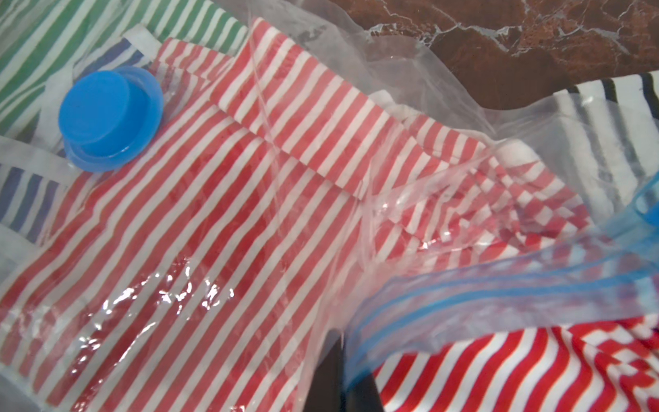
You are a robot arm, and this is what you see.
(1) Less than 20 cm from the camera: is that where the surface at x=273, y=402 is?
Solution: yes
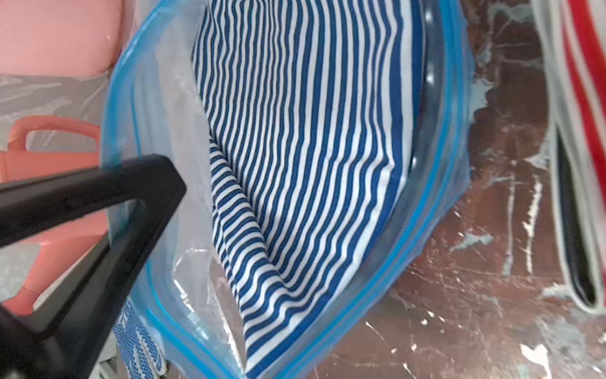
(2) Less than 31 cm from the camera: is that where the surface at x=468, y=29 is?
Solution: yes
